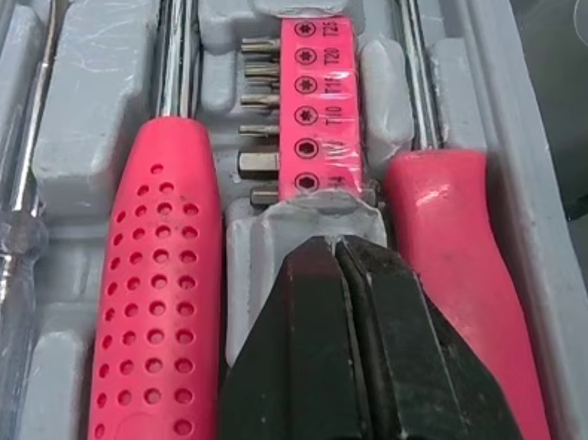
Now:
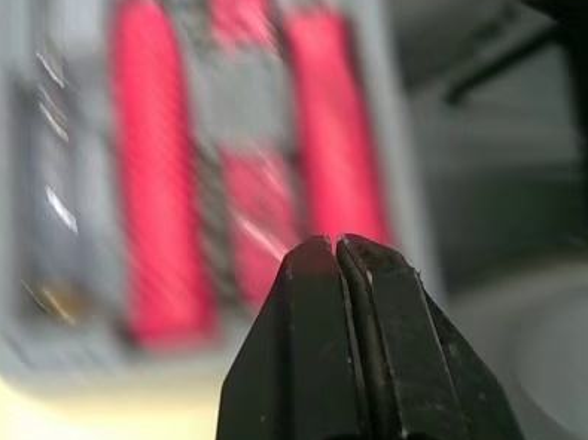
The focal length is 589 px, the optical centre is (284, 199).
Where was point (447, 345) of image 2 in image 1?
on the gripper
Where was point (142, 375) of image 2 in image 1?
out of view
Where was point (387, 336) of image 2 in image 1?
on the gripper
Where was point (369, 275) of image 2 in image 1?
on the gripper
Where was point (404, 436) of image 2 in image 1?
on the gripper
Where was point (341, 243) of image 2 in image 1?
on the gripper
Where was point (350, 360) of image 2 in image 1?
on the gripper
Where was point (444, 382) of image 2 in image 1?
on the gripper
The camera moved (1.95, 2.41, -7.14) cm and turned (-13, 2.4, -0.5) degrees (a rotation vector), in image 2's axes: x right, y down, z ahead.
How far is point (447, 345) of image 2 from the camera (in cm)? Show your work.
Match in image 1: it moves with the camera, so can't triangulate
Estimated depth ≈ 6.7 cm
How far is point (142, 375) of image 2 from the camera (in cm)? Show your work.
Match in image 1: out of view, so can't triangulate
Estimated depth ≈ 15.9 cm
